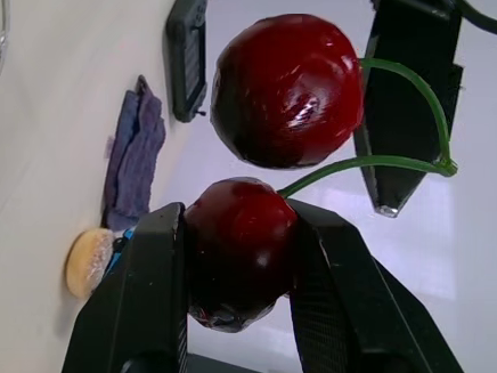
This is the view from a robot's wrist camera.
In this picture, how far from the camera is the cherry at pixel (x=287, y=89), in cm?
Roughly 8.3 centimeters.
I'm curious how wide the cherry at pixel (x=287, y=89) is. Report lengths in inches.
roughly 1.2 inches
